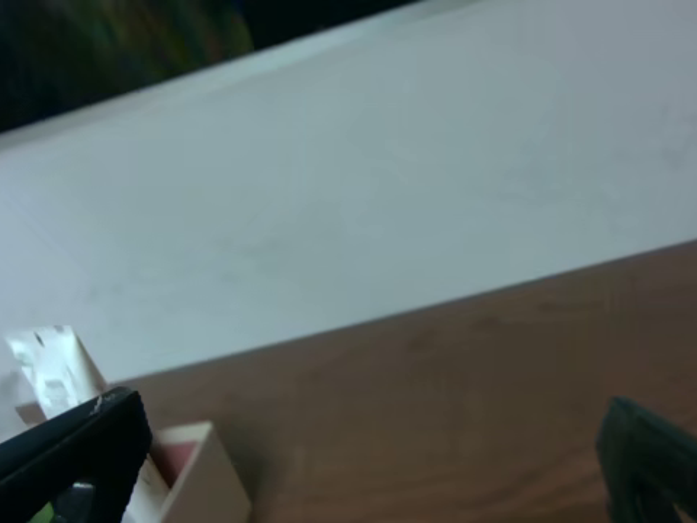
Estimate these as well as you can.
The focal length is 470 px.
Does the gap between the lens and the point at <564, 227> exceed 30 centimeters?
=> Yes
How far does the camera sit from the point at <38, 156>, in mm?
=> 607 millimeters
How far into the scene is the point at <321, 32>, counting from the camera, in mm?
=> 569 millimeters
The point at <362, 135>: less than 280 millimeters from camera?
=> No
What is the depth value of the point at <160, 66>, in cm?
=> 60.2 centimeters
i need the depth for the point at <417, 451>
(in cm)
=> 41.6 centimeters
